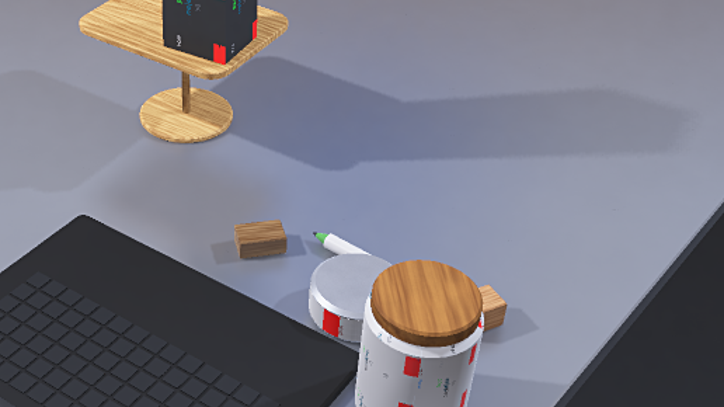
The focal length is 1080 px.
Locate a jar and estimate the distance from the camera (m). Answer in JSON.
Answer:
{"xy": [418, 351], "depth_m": 0.784}

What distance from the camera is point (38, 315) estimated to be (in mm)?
907

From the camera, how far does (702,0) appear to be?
4.913ft

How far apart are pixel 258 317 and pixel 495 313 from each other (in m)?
0.206

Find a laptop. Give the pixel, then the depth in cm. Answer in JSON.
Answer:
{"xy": [115, 372], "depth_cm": 86.4}

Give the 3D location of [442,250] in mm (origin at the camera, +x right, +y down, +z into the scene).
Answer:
(77, 45, 1040)

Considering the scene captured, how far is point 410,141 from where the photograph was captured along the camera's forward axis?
1.181 meters

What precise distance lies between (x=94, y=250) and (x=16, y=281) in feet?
0.255

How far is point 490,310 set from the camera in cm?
94.3

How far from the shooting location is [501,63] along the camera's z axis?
1.325 meters

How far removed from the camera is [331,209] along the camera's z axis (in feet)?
3.527

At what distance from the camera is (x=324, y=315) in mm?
924

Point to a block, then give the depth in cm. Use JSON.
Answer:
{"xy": [260, 239], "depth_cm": 100.0}

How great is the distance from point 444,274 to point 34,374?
1.109 feet

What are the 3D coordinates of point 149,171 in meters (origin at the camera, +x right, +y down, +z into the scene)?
(-0.219, -0.032, 1.099)

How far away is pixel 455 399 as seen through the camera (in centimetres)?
82.5
